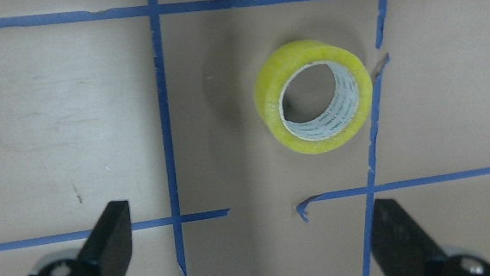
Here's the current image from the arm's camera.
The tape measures 10.9 cm across.
